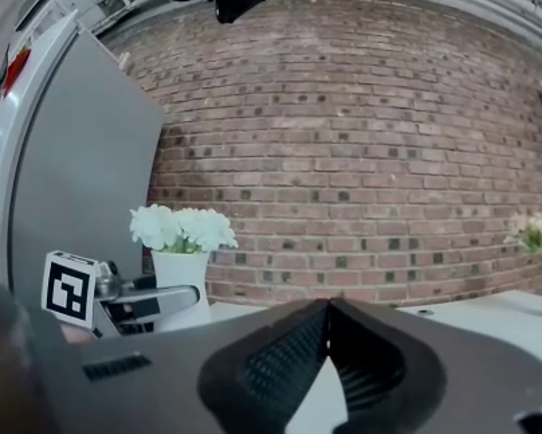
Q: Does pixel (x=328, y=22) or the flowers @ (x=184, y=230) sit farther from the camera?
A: Pixel (x=328, y=22).
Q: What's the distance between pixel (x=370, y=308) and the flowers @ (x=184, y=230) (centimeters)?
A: ~23.1 centimeters.
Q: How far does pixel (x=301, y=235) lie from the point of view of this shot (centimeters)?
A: ~71.1 centimeters.
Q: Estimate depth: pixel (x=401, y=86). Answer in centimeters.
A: ~64.5 centimeters.
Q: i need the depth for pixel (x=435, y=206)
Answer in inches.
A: ~23.1 inches.
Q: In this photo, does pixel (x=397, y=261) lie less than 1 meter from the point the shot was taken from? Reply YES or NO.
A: YES.
